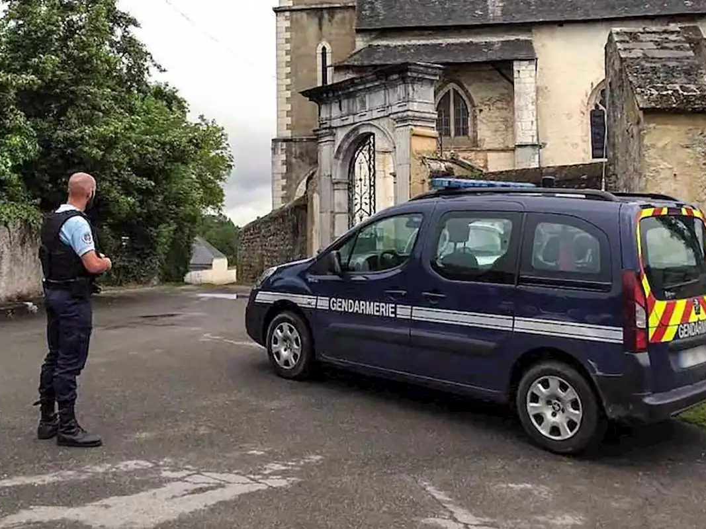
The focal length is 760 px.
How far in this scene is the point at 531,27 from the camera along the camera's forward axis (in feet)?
87.3

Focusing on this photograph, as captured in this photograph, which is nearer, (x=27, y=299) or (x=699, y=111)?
(x=699, y=111)

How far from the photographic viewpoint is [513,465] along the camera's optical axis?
16.5ft

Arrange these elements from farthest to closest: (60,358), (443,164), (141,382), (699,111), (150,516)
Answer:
(443,164), (699,111), (141,382), (60,358), (150,516)

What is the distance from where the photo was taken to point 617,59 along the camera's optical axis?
10.2 m

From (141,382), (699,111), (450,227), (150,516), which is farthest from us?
(699,111)

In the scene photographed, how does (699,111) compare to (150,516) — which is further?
(699,111)

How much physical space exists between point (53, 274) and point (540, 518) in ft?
11.4

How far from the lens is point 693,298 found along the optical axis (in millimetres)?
5454

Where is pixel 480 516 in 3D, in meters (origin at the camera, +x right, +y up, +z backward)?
(0.68, -1.35, -4.12)

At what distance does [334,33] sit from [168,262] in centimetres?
1523

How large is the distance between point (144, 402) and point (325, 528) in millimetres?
3150

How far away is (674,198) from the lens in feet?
19.2

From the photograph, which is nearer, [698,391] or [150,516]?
[150,516]

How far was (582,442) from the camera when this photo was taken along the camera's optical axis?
5.17 metres

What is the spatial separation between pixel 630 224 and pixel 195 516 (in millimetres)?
3360

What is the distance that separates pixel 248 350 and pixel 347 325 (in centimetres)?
281

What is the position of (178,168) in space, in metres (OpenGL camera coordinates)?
(-4.57, 2.53, -19.90)

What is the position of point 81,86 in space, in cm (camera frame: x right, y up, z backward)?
(-581, 381, -1615)

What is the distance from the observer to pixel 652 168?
904 cm

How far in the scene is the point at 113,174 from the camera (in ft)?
56.7

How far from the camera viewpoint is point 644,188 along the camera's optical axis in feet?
29.8

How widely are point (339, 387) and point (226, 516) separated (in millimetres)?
3186
